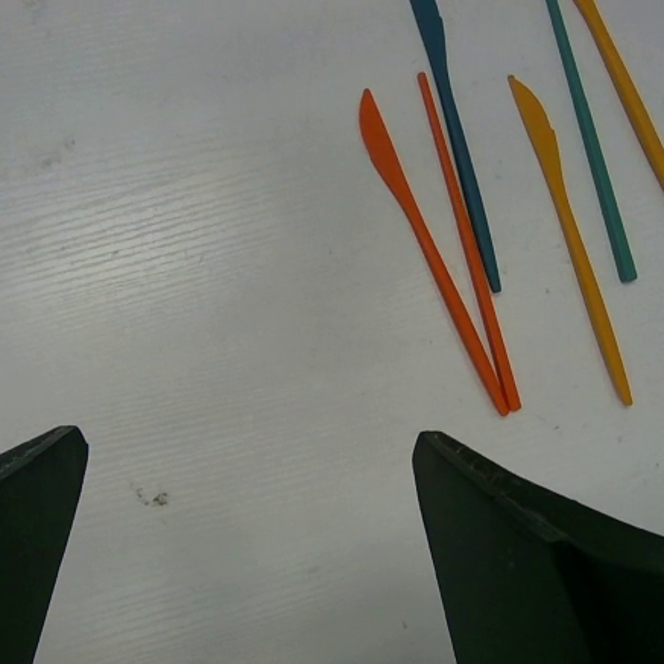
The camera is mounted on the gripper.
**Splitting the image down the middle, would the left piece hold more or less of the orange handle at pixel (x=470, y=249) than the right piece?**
Less

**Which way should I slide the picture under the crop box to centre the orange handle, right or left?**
Left

